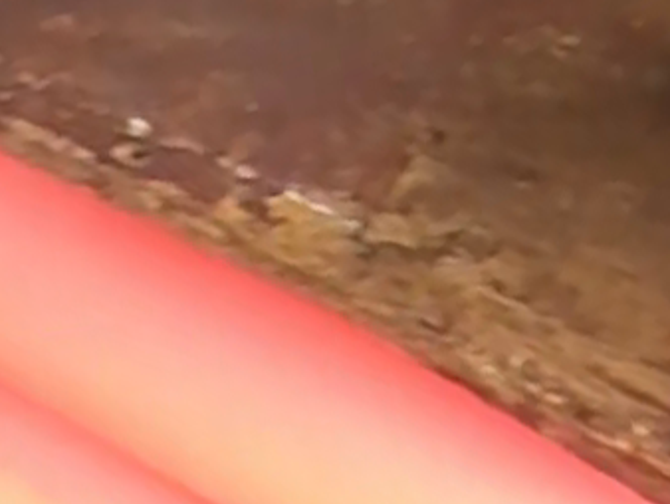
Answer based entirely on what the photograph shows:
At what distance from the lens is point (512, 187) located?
1.448 feet

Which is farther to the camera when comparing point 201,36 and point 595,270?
point 201,36

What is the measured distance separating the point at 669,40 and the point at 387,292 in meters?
0.160

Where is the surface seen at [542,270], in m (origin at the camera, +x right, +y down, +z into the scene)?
(0.063, 0.006, 0.412)

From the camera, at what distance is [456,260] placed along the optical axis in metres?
0.422

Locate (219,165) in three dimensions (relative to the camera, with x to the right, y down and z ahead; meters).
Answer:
(-0.038, -0.028, 0.456)

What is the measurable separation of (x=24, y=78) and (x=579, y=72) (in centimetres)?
19.6

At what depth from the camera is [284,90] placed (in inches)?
18.70

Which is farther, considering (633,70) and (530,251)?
(633,70)

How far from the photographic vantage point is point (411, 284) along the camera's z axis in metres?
0.415

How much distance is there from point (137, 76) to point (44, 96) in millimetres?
33

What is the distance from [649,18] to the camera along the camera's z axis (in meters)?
0.503

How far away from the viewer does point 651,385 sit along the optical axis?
0.383m

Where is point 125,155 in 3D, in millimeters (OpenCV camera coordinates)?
(-70, -32, 468)

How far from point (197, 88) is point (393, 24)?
78mm

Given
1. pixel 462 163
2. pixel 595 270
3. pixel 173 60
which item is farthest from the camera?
pixel 173 60

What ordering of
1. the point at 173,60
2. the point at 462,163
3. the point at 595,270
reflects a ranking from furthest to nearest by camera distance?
the point at 173,60 > the point at 462,163 > the point at 595,270

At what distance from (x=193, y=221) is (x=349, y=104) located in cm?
7.6

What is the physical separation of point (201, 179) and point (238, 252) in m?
0.038

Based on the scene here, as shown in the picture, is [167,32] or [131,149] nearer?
[131,149]

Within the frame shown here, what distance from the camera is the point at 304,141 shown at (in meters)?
0.461

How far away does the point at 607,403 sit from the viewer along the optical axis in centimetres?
38.0

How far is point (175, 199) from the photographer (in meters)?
0.442
